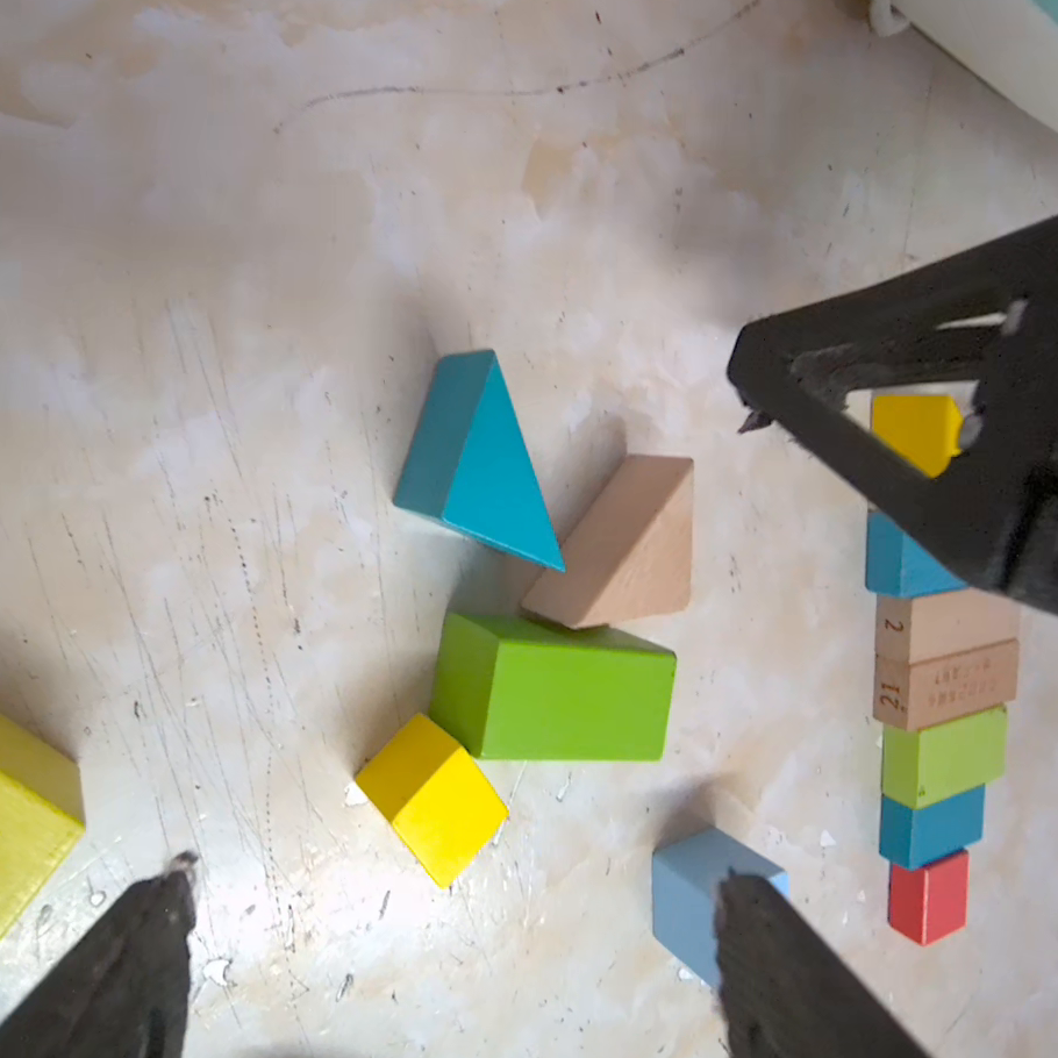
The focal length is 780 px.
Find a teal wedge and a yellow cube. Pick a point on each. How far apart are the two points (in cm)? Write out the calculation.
Teal wedge: pixel (476, 469), depth ≈ 18.5 cm
Yellow cube: pixel (431, 800), depth ≈ 19.0 cm
Gap in the image plane ≈ 7.7 cm
Depth gap = 19.0 - 18.5 = 0.5 cm
Distance = √(gap in the image plane² + depth gap²) = √(7.7² + 0.5²) = 7.7 cm
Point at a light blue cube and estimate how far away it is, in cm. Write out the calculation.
Location: (692, 892)
Opposite edges: (664, 946), (743, 844)
Span in the image = √((743 - 664)² + (946 - 844)²) = 129 px
Real span ≈ 4.0 cm
Depth = focal length × real span / span in the image = 780 × 4.0 / 129 = 24.2 cm
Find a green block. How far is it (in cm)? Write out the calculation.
Location: (551, 684)
Opposite edges: (435, 679), (670, 711)
Span in the image = √((670 - 435)² + (711 - 679)²) = 237 px
Real span ≈ 6.6 cm
Depth = focal length × real span / span in the image = 780 × 6.6 / 237 = 21.7 cm
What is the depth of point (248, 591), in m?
0.19
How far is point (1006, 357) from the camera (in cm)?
14.7
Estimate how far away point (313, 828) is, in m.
0.20
